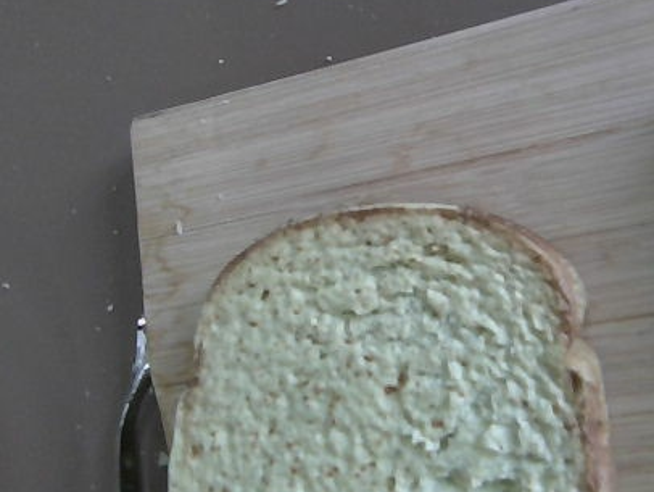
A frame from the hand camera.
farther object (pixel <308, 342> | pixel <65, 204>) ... Pixel <65, 204>.
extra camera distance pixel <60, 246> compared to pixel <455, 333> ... 3.8 inches.
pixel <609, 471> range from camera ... 6.3 inches.
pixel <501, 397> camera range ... 6.6 inches.
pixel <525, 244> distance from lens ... 6.6 inches.
